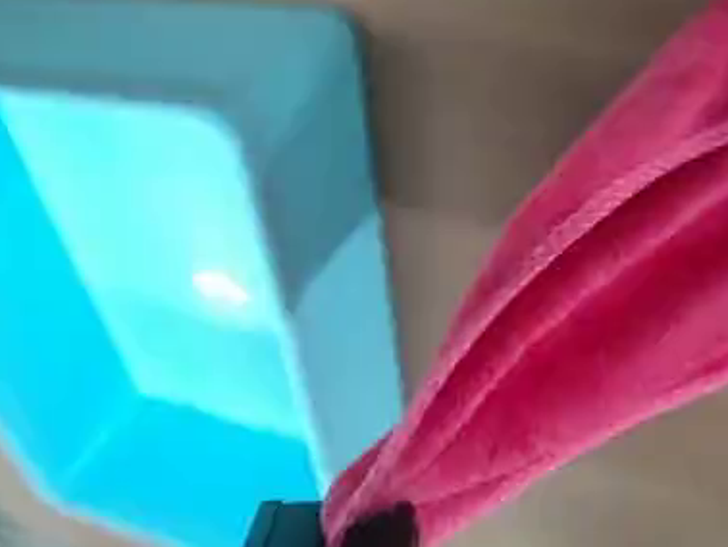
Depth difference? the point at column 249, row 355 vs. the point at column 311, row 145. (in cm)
20.4 centimetres
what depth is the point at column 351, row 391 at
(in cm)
34.7 centimetres
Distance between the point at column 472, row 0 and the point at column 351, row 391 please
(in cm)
17.7 centimetres
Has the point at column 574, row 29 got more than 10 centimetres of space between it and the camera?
Yep
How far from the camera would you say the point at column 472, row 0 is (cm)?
27.0 centimetres
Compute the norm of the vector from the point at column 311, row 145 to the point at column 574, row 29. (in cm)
10.1 centimetres
